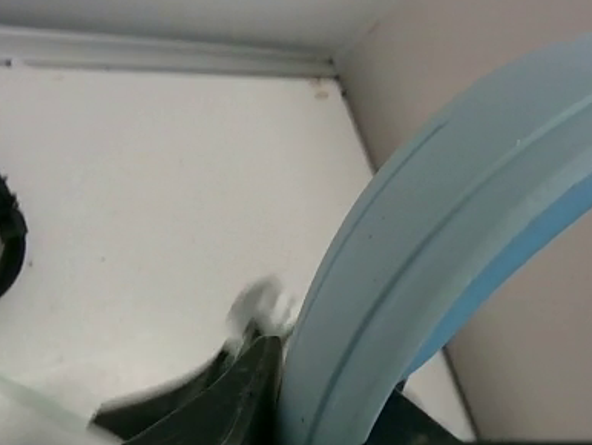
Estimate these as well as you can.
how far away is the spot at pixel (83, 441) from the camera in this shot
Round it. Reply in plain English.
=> From the viewpoint of this photo, the spot at pixel (83, 441) is 54cm away.
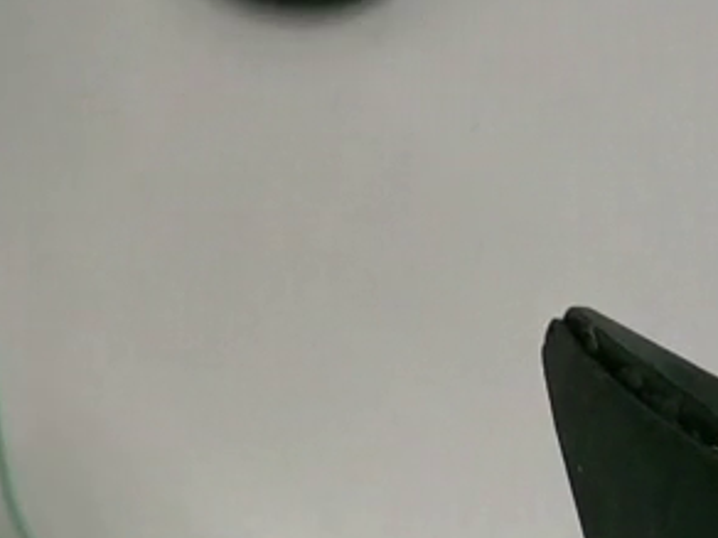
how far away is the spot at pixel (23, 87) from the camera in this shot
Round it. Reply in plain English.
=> From the viewpoint of this photo, the spot at pixel (23, 87) is 46cm away.
